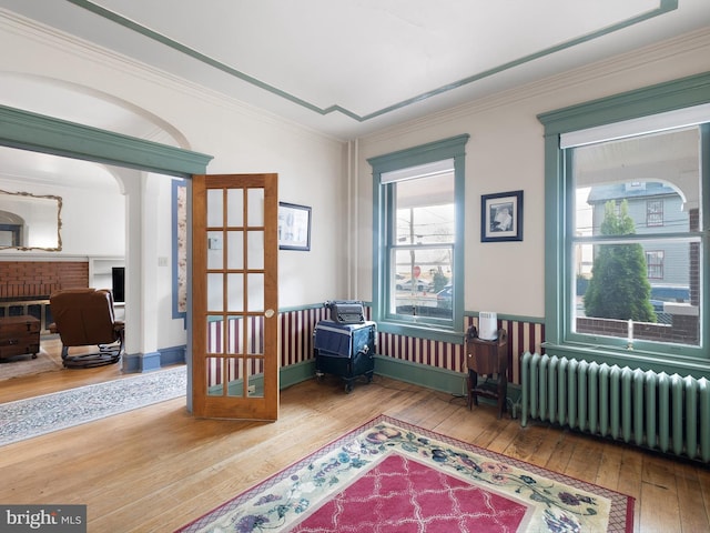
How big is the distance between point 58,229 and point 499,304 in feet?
24.7

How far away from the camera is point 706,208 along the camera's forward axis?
8.13ft

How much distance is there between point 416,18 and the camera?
2.26 m

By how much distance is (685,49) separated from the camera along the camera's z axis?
2475 millimetres

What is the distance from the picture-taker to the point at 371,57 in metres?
2.68

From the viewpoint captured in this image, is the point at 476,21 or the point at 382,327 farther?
the point at 382,327

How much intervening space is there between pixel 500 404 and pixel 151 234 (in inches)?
172

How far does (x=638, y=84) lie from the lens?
8.69ft

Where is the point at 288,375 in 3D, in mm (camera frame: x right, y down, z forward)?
(-728, 1204, 3908)

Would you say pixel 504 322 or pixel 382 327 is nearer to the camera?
pixel 504 322

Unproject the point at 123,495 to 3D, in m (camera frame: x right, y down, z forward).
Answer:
(-1.33, 1.32, 2.04)

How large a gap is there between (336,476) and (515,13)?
310 centimetres

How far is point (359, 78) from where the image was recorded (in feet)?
9.79

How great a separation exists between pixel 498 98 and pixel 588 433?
9.64 ft

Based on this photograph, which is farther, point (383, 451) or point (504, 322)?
point (504, 322)

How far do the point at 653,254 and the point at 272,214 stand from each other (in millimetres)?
3026

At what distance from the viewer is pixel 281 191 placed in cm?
383

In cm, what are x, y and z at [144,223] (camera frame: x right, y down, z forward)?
(-261, -53, 441)

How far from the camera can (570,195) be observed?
3027mm

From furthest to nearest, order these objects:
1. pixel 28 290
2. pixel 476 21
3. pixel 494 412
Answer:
pixel 28 290 > pixel 494 412 > pixel 476 21

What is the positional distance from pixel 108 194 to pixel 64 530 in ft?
22.3

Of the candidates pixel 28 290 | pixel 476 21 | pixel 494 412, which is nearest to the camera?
pixel 476 21

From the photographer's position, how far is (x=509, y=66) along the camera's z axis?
2797 millimetres
